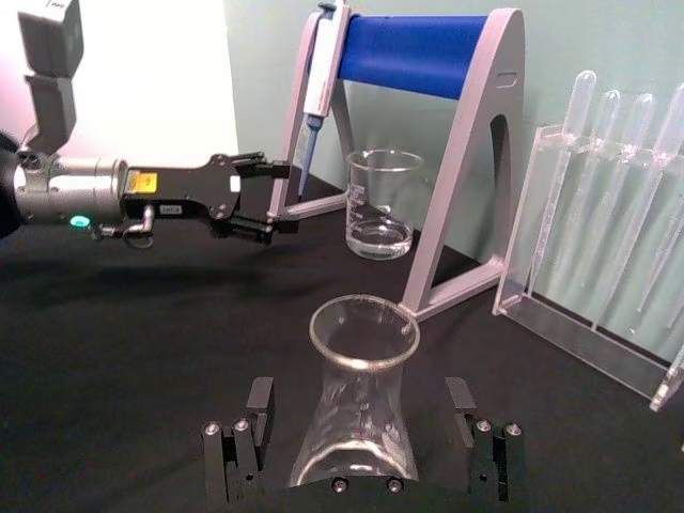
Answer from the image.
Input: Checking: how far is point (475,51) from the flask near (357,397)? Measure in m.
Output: 0.293
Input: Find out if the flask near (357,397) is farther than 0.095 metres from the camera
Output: Yes.
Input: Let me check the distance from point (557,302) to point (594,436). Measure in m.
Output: 0.174
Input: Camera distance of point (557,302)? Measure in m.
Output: 0.445
